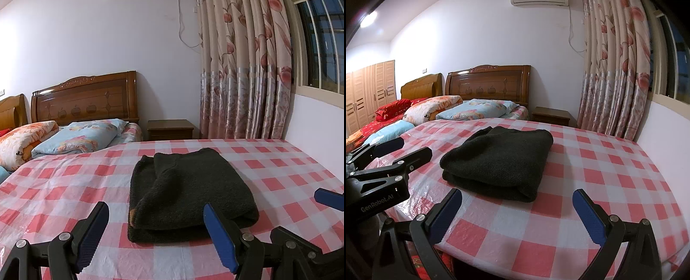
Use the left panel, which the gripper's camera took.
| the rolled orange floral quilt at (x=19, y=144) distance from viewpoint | 75 cm |
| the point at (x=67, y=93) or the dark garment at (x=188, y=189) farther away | the point at (x=67, y=93) |
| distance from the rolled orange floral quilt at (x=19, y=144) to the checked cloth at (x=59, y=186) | 86 cm |
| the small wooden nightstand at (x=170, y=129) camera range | 164 cm |
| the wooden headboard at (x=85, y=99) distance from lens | 167 cm |
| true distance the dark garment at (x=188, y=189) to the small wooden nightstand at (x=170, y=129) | 140 cm |
